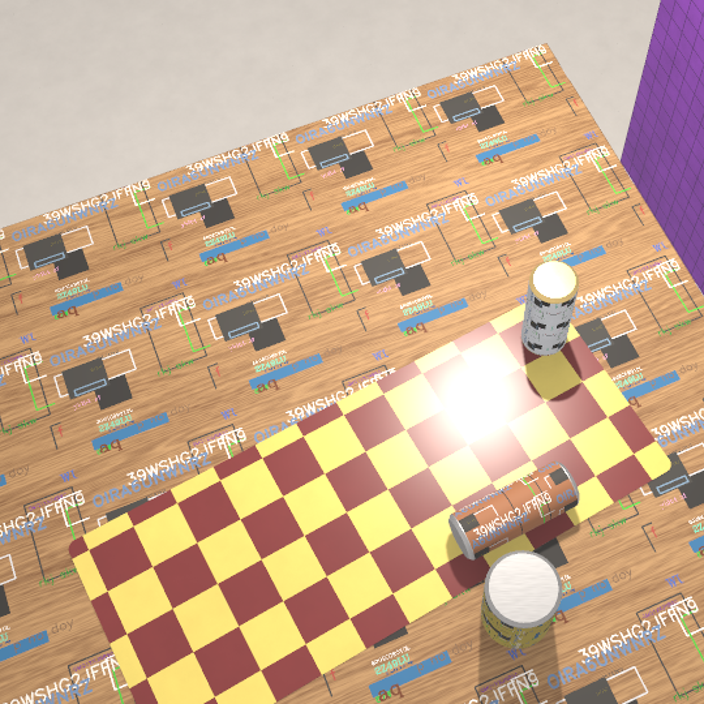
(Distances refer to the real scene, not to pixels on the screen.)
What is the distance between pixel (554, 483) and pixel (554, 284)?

approximately 20.8 cm

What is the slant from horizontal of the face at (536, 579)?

approximately 0 deg

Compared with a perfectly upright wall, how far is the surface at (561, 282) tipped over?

approximately 90 deg

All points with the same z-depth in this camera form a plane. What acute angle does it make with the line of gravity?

approximately 63 deg

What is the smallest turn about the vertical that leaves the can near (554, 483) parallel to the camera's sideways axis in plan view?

approximately 26 deg

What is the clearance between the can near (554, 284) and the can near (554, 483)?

approximately 13.9 cm

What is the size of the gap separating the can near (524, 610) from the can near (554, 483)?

approximately 2.7 cm

